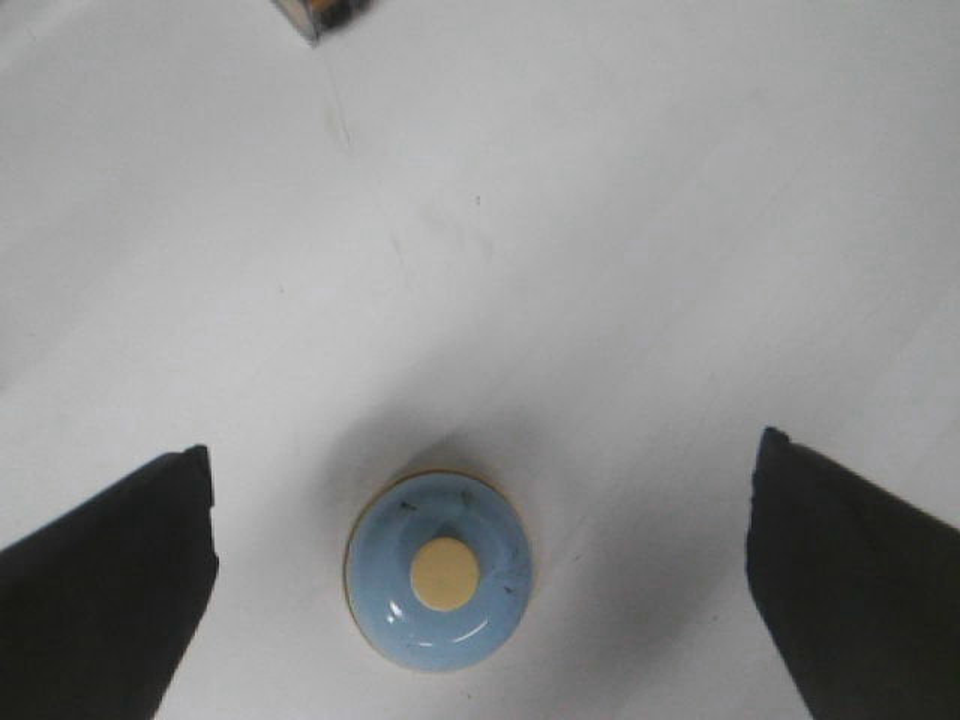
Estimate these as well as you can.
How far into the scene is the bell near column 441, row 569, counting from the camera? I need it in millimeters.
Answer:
216 millimeters from the camera.
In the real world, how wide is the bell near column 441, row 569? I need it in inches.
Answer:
That'd be about 2.3 inches.
